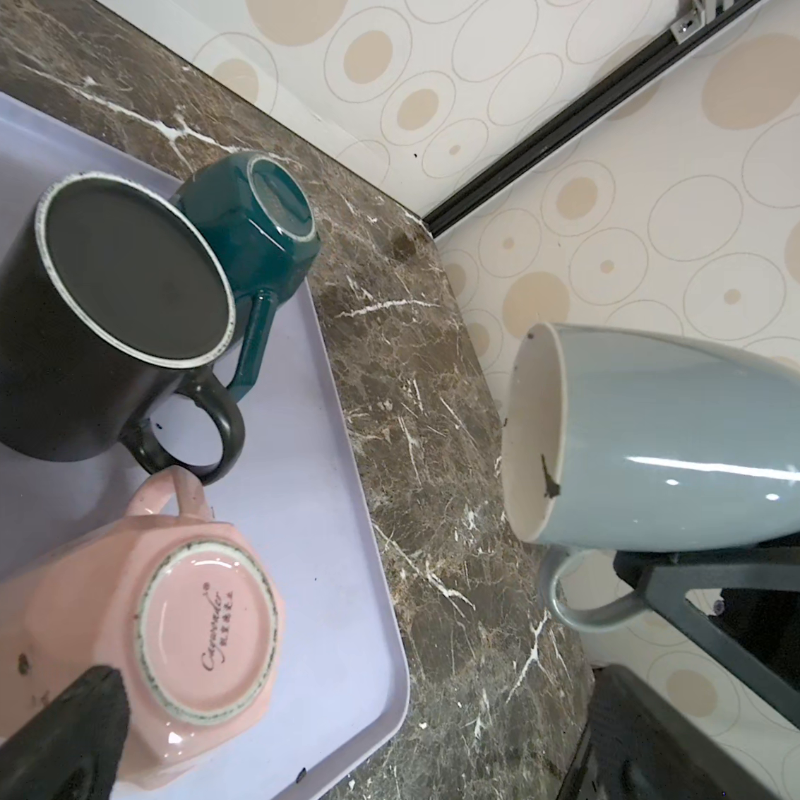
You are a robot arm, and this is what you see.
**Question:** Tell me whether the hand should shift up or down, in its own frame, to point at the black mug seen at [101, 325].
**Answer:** Up

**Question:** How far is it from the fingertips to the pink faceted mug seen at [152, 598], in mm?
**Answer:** 64 millimetres

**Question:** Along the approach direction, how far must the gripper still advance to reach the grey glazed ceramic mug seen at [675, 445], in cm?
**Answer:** 6.8 centimetres

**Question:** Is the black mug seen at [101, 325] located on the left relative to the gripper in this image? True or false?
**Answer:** True

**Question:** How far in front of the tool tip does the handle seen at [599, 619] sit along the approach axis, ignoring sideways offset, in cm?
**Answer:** 7.5 centimetres

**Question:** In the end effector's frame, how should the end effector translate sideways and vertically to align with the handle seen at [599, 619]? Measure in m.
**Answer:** Right: 0.100 metres; down: 0.063 metres

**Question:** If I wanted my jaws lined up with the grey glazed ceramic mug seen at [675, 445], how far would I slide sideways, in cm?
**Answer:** Right: 10.2 centimetres

